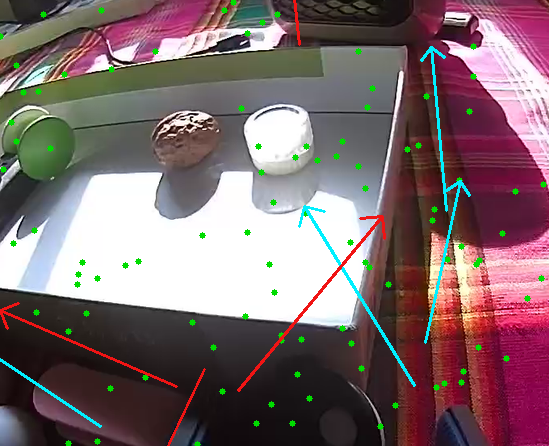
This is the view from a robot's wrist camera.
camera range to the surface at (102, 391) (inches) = 5
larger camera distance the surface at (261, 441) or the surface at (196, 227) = surface at (196, 227)
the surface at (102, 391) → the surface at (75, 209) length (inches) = 5
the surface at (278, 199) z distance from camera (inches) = 8
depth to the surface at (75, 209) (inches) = 9
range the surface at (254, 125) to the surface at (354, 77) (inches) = 2
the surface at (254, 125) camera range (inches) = 8
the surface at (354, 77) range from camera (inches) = 8
